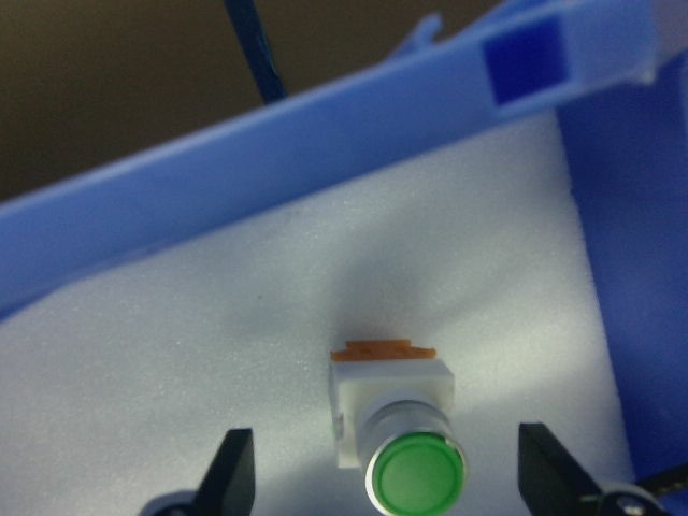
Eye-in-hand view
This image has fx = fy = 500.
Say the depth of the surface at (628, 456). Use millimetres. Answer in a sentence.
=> The distance between the lens and the surface at (628, 456) is 229 mm.
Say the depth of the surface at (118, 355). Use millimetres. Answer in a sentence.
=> The distance between the lens and the surface at (118, 355) is 197 mm.
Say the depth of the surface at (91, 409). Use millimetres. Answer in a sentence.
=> The distance between the lens and the surface at (91, 409) is 200 mm.
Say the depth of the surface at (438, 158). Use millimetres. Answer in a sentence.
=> The distance between the lens and the surface at (438, 158) is 196 mm.
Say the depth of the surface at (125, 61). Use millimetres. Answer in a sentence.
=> The distance between the lens and the surface at (125, 61) is 183 mm.
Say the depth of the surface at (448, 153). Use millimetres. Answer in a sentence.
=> The distance between the lens and the surface at (448, 153) is 196 mm.
